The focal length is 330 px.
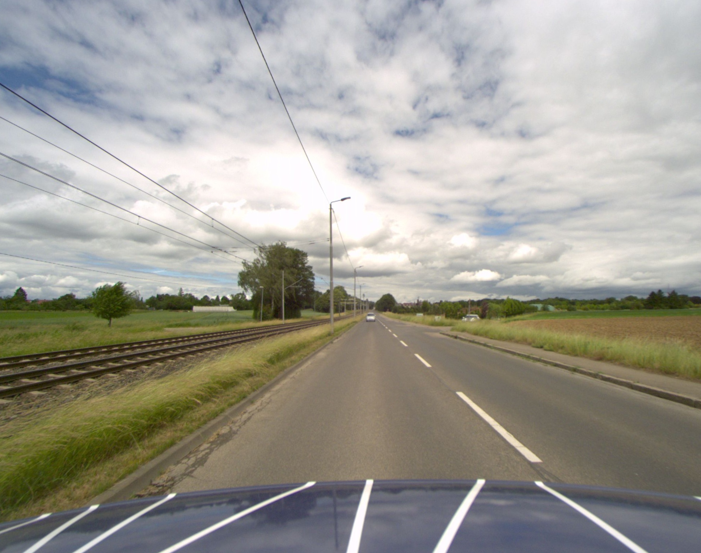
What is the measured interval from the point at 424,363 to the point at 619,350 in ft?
20.8

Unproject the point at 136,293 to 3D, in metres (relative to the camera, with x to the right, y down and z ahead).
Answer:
(-21.04, 1.77, 34.11)

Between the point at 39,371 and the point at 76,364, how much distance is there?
125 centimetres

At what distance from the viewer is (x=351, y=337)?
22.6 meters

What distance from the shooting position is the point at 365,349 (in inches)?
573

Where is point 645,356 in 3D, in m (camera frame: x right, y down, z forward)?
(8.25, 2.20, 8.51)

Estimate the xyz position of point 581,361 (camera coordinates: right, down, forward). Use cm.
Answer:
(766, 277, 1017)

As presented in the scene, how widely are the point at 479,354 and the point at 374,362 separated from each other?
15.7 ft

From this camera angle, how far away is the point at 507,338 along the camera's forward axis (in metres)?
16.8

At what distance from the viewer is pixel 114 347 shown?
1565 centimetres

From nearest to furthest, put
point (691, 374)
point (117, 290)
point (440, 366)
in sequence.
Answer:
point (691, 374) → point (440, 366) → point (117, 290)

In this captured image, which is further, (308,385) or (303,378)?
(303,378)

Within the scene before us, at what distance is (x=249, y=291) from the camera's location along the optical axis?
69.6 metres

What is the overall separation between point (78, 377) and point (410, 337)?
1654 cm

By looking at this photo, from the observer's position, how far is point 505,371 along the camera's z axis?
8.80m

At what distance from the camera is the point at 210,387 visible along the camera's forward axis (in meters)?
5.22

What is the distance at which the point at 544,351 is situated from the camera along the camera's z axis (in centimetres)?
1243

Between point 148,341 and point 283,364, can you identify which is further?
point 148,341

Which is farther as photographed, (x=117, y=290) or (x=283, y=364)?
(x=117, y=290)

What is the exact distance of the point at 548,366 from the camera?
9262mm

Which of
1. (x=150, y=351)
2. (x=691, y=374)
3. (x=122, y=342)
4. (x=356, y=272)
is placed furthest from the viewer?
(x=356, y=272)

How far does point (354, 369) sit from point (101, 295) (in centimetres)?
3166

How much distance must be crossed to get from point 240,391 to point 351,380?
2.72 meters
